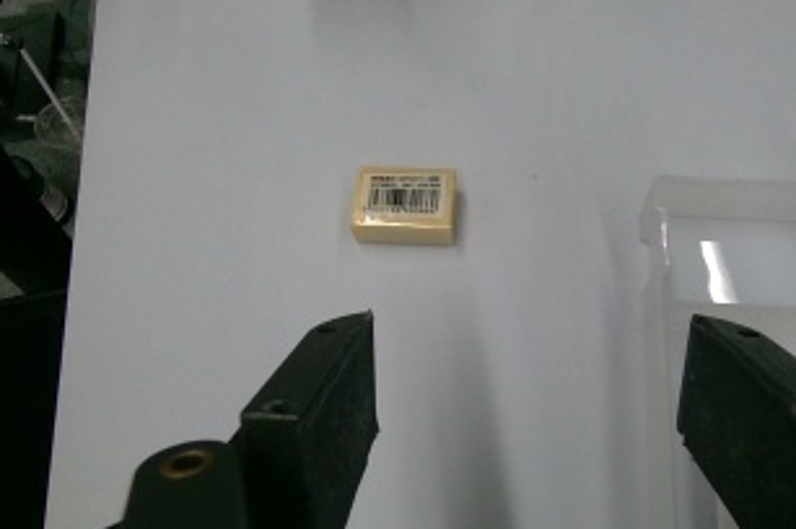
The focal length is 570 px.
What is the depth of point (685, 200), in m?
0.19
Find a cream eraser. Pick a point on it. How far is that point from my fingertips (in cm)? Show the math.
Where the fingertips would meet: at (518, 343), depth ≈ 11.2 cm
Cream eraser: at (403, 198), depth ≈ 18.0 cm
Ahead = object depth - fingertip depth = 18.0 - 11.2 = 6.8 cm
Right of the fingertips ≈ -3.1 cm
Down from the fingertips ≈ -4.2 cm
Straight-line distance = √(ahead² + right² + down²) = √(6.8² + (-3.1)² + (-4.2)²) = 8.6 cm
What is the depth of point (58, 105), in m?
1.04
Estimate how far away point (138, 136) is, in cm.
20.8
